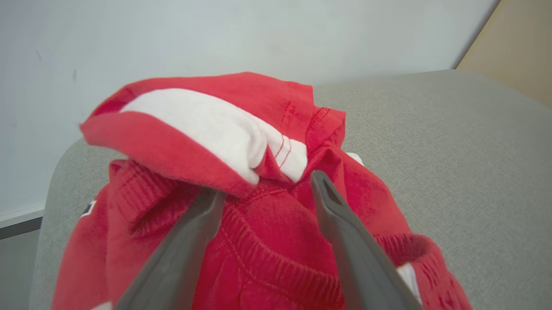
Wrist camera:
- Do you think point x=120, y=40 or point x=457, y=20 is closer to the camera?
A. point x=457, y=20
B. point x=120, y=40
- B.
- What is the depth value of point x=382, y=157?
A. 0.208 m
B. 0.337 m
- A.
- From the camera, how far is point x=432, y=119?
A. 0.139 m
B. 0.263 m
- B.
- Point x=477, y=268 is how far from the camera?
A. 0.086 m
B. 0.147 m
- B.
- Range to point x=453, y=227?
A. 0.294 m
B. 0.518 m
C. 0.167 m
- C.
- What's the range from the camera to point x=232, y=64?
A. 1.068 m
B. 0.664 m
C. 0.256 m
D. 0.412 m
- D.
